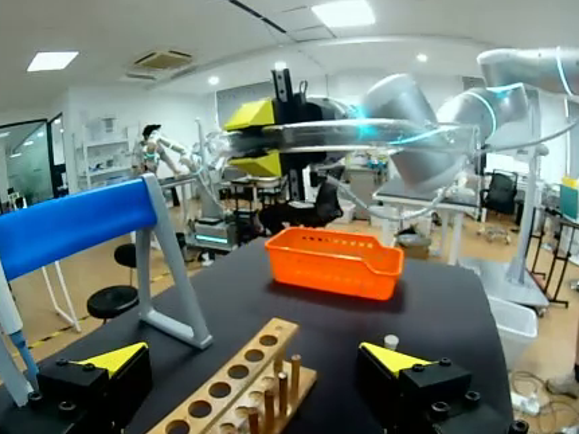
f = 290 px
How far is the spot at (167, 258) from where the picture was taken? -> 38.3 cm.
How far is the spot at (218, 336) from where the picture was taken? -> 43.5 cm.
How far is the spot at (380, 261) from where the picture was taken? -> 64.6 cm.
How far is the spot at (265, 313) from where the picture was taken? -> 50.8 cm.
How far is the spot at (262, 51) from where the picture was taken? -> 372.5 cm.
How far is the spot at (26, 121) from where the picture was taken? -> 343.4 cm.
